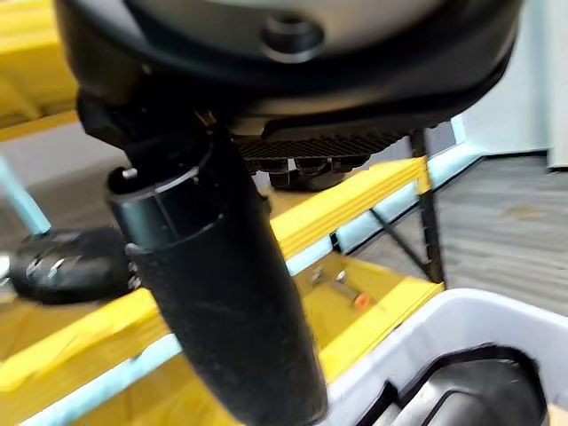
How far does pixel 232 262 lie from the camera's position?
0.062 metres

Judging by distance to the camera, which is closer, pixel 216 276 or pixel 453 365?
pixel 216 276

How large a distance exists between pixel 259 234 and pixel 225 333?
26 mm

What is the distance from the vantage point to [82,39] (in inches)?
1.76

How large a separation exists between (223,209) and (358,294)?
92.5 centimetres

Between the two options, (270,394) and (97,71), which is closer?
(97,71)

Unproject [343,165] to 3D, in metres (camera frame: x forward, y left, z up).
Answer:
(0.111, -0.025, 0.023)

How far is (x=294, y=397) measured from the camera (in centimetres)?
8.2

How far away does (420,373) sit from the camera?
1.247 ft

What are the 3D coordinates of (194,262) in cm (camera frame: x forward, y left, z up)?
(6.1, 2.0, -0.9)

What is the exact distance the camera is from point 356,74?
0.049 m

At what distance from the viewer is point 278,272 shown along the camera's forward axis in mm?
71

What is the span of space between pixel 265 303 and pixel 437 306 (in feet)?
1.367

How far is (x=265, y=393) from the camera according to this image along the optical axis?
7.8 cm

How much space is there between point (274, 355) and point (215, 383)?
2.0 centimetres

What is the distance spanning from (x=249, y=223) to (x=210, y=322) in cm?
2.6

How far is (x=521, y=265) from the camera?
3.507ft

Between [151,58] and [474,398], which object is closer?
[151,58]

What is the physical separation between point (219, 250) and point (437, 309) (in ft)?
1.413

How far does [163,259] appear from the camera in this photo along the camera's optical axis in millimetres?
61

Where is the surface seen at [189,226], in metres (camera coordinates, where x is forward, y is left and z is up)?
(0.058, 0.020, -0.001)

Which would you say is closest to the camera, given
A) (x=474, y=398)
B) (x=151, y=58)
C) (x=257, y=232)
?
(x=151, y=58)

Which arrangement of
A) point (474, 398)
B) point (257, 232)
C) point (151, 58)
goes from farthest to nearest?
point (474, 398), point (257, 232), point (151, 58)
